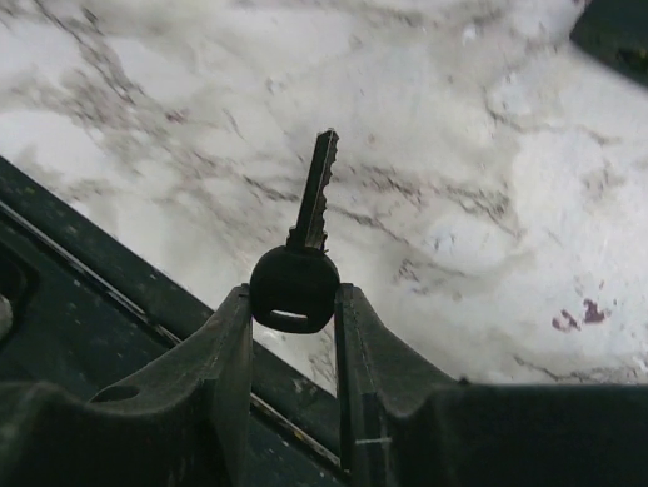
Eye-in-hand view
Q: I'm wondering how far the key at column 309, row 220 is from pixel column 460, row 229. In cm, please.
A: 10.5 centimeters.
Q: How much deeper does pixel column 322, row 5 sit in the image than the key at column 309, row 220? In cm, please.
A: 10.6 centimeters.
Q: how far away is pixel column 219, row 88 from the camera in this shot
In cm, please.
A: 25.5 centimeters.
